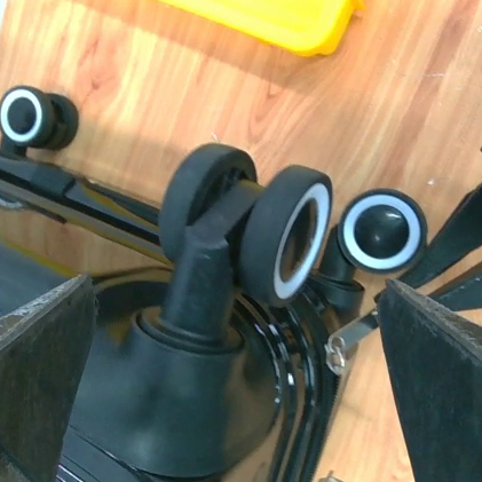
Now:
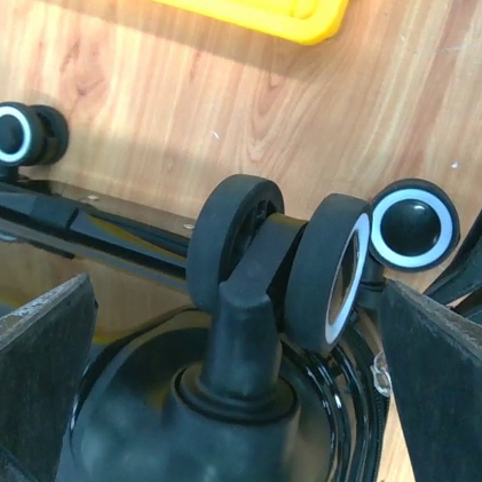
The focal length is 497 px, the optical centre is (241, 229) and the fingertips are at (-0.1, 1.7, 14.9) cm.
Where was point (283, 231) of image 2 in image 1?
[248, 192]
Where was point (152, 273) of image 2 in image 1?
[134, 238]
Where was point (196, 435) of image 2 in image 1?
[149, 357]
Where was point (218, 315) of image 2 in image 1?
[181, 254]
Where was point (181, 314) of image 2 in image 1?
[151, 270]
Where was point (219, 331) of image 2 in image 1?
[180, 268]
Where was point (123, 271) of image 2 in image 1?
[110, 239]
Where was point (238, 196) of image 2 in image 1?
[211, 157]
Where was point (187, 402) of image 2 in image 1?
[145, 331]
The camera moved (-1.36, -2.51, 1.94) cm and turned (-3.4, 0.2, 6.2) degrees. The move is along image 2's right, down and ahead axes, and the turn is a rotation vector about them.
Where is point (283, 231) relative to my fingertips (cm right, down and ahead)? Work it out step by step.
In image 1: (248, 192)
Lens distortion: small
With the camera's turn undone = (248, 192) rotated by (3.4, -0.2, -6.2) degrees = (241, 162)
Shift in y = 162 - 231 = -69 px
Pixels from centre = 162 - 229 = -67 px
Depth = (focal length * move down - pixels from centre * move ahead) / shift = (497 * (-2.51) - (-67) * 1.94) / (-69) = (-1247.47 - (-129.98)) / (-69) = -1117.49 / (-69) = 16.2 cm
Right of the camera = (x - centre x) * depth / focal length = (283 - 241) * 16.2 / 497 = 1.4 cm
Down from the camera = (y - centre y) * depth / focal length = (231 - 229) * 16.2 / 497 = 0.1 cm
Offset = (right, down, depth) - fingertips = (1.4, 0.1, 16.2) - (-0.1, 1.7, 14.9) = (1.5, -1.6, 1.3) cm
Would the fingertips close on that exact spot? no
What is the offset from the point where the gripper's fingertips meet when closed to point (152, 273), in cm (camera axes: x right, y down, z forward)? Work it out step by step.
In image 1: (134, 238)
Lens distortion: small
With the camera's turn undone = (134, 238) rotated by (3.4, -0.2, -6.2) degrees = (132, 220)
Shift in y = 220 - 273 = -53 px
Pixels from centre = 220 - 229 = -9 px
Depth = (focal length * move down - pixels from centre * move ahead) / shift = (497 * (-2.51) - (-9) * 1.94) / (-53) = (-1247.47 - (-17.46)) / (-53) = -1230.01 / (-53) = 23.2 cm
Right of the camera = (x - centre x) * depth / focal length = (152 - 241) * 23.2 / 497 = -4.2 cm
Down from the camera = (y - centre y) * depth / focal length = (273 - 229) * 23.2 / 497 = 2.1 cm
Offset = (right, down, depth) - fingertips = (-4.2, 2.1, 23.2) - (-0.1, 1.7, 14.9) = (-4.1, 0.4, 8.3) cm
Would the fingertips close on that exact spot? no
